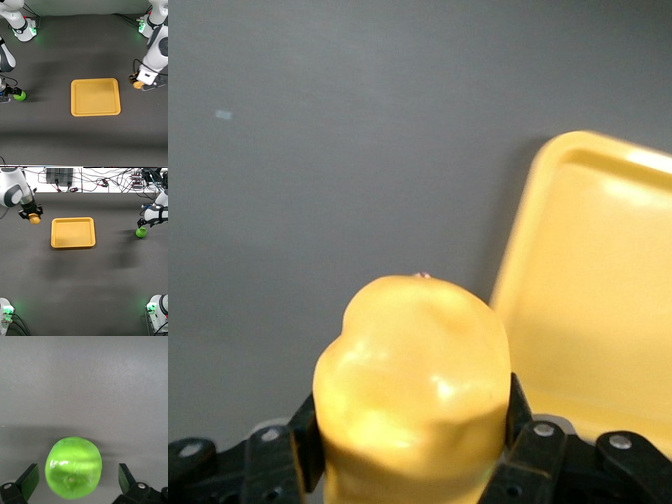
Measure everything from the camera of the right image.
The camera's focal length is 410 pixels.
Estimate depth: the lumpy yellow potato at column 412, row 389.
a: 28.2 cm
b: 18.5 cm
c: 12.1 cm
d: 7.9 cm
c
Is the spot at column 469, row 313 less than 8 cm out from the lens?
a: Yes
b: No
b
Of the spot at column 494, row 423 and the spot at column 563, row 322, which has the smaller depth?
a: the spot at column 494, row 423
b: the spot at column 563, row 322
a
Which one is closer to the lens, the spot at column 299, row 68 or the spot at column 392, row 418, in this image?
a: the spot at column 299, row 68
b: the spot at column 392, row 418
b
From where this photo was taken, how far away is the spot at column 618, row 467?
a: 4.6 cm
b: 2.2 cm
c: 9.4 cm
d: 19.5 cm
c
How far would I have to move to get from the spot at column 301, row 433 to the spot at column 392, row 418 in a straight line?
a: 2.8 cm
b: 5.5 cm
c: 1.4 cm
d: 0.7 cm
a
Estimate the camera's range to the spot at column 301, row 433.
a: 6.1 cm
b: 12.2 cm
b
